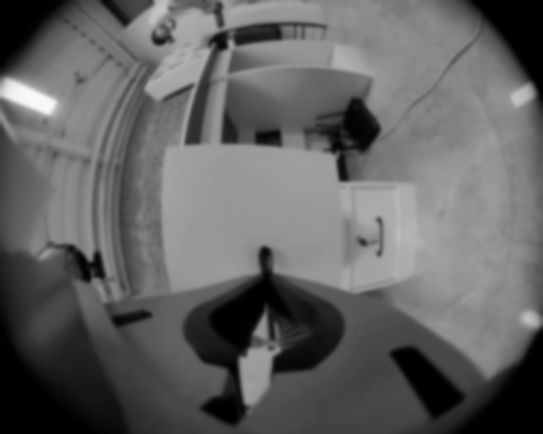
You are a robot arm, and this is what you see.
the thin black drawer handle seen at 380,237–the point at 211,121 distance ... 26.4 inches
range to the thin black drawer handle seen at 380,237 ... 12.4 inches
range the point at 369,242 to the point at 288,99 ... 28.4 inches
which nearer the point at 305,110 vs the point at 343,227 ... the point at 343,227
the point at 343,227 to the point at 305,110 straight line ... 26.6 inches
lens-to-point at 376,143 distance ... 17.5 inches
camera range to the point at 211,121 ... 14.3 inches
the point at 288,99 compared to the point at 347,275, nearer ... the point at 347,275
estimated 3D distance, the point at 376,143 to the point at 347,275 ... 23.3 inches
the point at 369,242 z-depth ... 12.5 inches
